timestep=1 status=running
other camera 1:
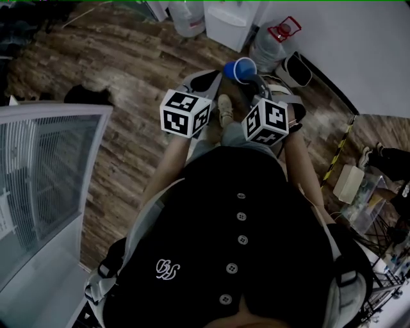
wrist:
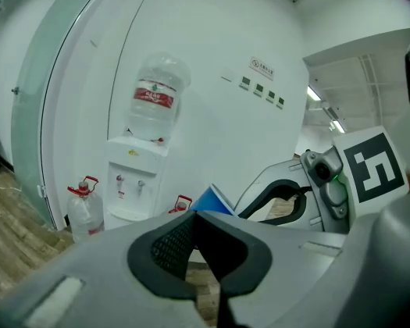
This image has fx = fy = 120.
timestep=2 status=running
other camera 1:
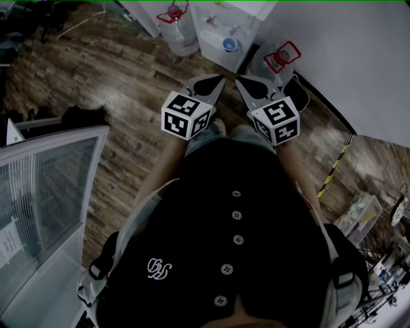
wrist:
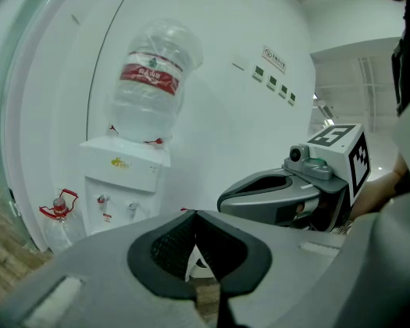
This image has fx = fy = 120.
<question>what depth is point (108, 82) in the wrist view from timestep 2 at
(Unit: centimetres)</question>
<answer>36.8 cm</answer>
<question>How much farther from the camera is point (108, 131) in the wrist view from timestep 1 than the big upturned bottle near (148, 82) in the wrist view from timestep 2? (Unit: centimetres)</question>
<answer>33.6 cm</answer>
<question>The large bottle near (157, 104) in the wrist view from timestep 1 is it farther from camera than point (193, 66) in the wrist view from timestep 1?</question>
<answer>no</answer>
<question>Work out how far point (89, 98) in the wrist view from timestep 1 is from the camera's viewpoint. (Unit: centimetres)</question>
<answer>49.5 cm</answer>
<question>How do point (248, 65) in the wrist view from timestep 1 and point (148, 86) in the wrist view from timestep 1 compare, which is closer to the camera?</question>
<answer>point (148, 86) in the wrist view from timestep 1</answer>
